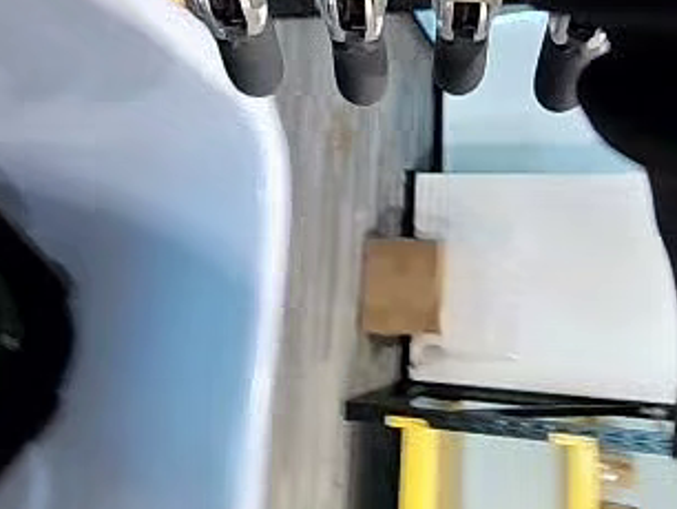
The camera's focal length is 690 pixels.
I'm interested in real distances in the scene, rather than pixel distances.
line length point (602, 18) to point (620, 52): 5 millimeters
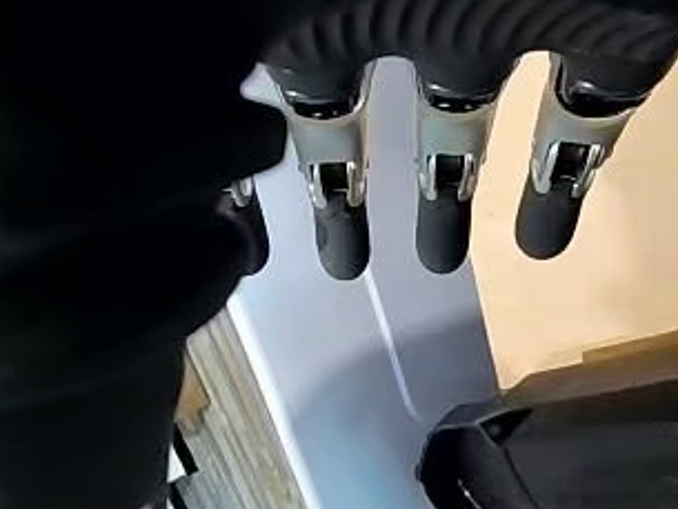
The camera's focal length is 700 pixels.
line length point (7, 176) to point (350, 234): 132 millimeters
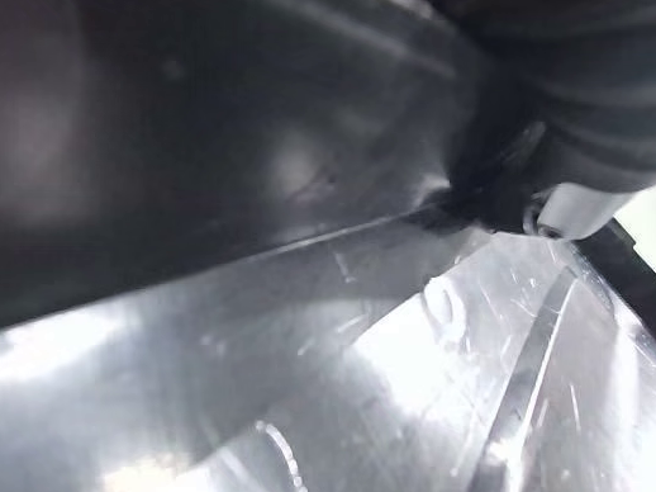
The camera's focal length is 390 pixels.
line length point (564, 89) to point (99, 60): 65 millimeters
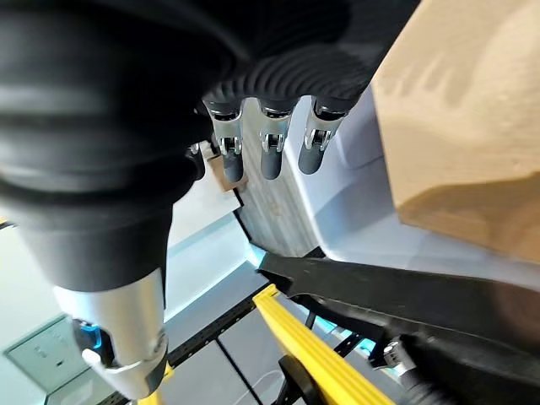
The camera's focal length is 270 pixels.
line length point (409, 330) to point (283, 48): 158 millimeters
